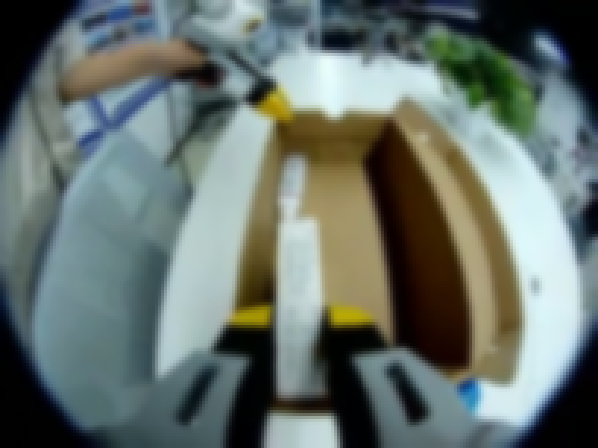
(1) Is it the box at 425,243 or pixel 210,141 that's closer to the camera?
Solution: The box at 425,243
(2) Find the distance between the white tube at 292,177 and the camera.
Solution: 23.6 centimetres
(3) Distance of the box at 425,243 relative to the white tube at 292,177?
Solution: 16.5 centimetres
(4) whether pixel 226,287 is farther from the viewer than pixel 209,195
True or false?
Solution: False
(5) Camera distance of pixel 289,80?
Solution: 56.4 centimetres
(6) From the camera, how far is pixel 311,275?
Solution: 11.7 centimetres
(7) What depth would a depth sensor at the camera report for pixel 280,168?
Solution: 24.4 centimetres
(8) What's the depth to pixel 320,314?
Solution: 10.3 centimetres
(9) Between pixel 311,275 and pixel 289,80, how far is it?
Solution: 69.2 centimetres
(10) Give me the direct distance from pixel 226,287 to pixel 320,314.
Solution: 13.3 centimetres
